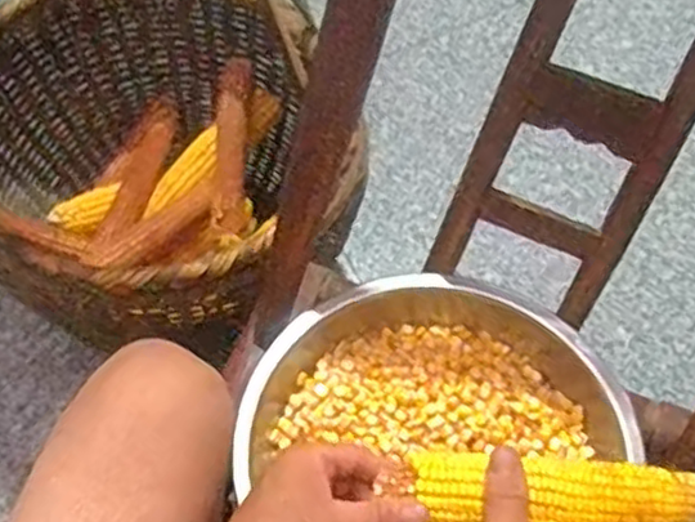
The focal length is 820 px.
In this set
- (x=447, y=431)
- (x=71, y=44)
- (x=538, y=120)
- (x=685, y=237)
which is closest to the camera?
(x=538, y=120)

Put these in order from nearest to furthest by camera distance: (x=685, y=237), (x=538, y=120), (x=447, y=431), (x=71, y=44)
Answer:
(x=538, y=120) → (x=447, y=431) → (x=71, y=44) → (x=685, y=237)

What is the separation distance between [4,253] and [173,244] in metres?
0.21

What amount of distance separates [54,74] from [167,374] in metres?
0.54

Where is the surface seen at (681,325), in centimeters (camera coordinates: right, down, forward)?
(40.5, 8.2, 100.2)

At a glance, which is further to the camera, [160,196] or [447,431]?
[160,196]

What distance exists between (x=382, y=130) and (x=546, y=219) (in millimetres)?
587

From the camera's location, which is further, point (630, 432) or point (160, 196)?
point (160, 196)

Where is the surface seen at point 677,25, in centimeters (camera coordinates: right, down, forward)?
(47.3, -33.0, 123.7)

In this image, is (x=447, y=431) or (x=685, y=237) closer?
(x=447, y=431)

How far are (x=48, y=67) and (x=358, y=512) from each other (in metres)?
0.66

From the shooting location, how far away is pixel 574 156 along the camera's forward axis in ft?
3.69

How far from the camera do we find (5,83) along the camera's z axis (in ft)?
2.91

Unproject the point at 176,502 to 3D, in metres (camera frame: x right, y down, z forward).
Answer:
(-0.101, 0.144, 0.473)

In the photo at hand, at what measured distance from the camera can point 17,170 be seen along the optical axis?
957mm

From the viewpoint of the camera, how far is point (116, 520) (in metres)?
0.46

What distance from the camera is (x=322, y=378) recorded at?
0.61 m

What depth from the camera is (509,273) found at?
1.05 metres

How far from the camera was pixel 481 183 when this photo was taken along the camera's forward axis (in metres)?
0.57

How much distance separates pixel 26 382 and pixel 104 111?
1.095 feet

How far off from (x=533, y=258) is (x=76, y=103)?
58.4 cm

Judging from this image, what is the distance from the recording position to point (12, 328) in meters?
1.00

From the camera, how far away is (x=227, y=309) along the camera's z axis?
724 millimetres
